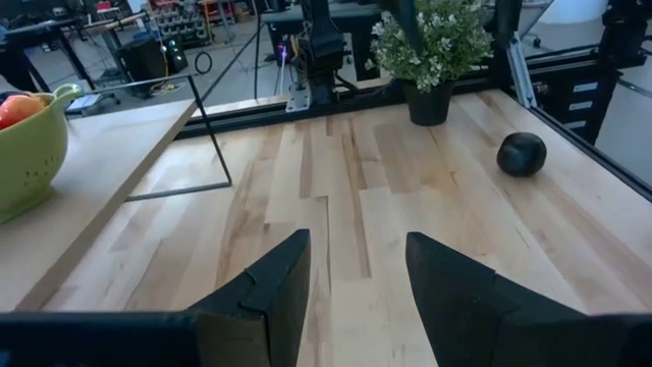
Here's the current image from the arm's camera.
Of point <107, 260> and point <596, 229>, the shallower in depth is point <596, 229>.
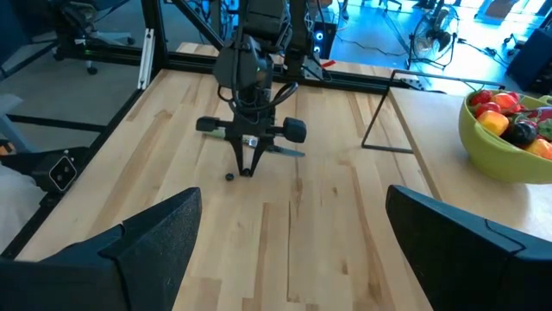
Of point <366, 190> and point <472, 175>, the shallower in depth is point <472, 175>.
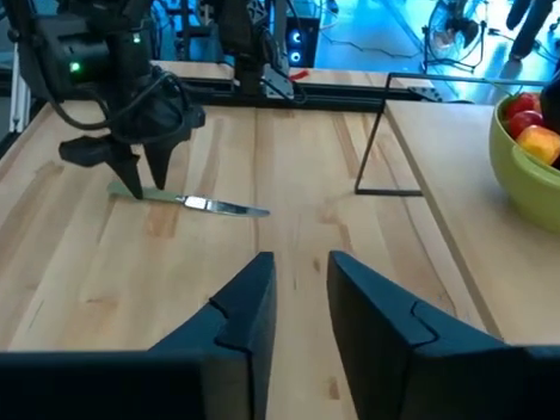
Of point <96, 143> and point <417, 215>, the shallower in depth is point <96, 143>.
